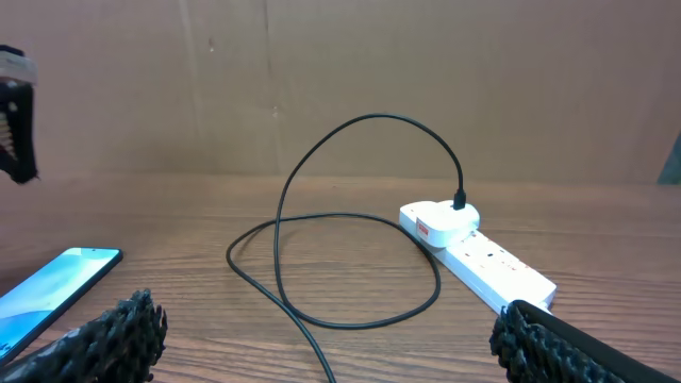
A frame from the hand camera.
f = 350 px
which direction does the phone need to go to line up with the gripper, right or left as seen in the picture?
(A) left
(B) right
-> B
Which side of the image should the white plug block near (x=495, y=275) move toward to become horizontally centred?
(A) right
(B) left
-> B
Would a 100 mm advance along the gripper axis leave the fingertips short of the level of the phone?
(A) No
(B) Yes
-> B
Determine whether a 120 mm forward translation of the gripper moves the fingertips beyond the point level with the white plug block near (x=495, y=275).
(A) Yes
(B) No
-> B
